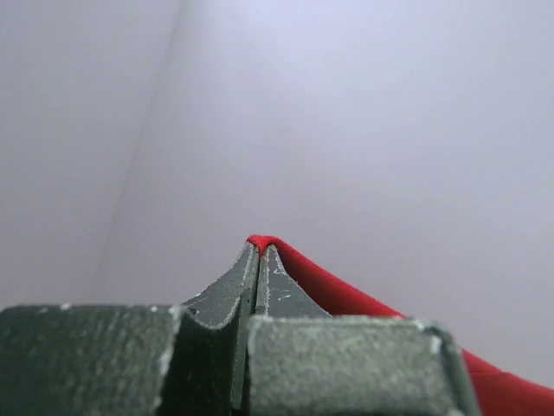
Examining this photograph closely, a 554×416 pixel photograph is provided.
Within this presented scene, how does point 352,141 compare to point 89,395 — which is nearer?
point 89,395

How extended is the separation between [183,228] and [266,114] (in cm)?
23.5

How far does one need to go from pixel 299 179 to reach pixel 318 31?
0.219 meters

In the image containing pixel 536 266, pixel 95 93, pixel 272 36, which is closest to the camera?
pixel 536 266

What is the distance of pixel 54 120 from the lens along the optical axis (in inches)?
17.06

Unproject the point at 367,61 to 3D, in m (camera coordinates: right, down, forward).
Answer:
(0.131, -0.211, 0.480)

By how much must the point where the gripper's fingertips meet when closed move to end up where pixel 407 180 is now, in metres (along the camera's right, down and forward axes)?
(0.178, -0.056, 0.292)

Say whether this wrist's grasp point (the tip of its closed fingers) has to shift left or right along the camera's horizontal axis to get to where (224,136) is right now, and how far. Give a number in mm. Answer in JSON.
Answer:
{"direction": "left", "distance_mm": 75}

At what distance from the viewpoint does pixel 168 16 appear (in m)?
0.513

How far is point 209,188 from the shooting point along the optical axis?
0.562 metres

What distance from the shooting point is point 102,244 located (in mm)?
589

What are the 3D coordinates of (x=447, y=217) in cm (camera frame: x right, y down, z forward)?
(21.1, 0.8, 41.6)

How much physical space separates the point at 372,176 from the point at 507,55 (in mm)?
211

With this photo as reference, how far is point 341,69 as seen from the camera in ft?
1.624

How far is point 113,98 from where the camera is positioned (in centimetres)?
49.2

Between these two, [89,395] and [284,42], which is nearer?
[89,395]

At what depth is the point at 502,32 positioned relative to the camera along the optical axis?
407 millimetres

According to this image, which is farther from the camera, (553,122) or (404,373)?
(553,122)

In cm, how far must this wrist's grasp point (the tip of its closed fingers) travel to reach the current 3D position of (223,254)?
44.1

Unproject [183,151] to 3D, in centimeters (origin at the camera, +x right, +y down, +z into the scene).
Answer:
(-15.0, -9.5, 54.9)

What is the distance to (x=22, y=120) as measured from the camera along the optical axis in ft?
1.328

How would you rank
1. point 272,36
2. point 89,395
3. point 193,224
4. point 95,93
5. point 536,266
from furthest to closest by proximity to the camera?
1. point 193,224
2. point 272,36
3. point 95,93
4. point 536,266
5. point 89,395

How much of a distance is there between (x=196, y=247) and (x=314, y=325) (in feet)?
1.877

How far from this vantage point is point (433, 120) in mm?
435

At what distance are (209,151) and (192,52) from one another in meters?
0.151

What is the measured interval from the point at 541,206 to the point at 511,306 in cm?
11.7

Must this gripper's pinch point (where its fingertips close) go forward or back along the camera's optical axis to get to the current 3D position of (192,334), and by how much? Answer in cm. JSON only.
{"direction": "back", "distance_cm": 11.1}
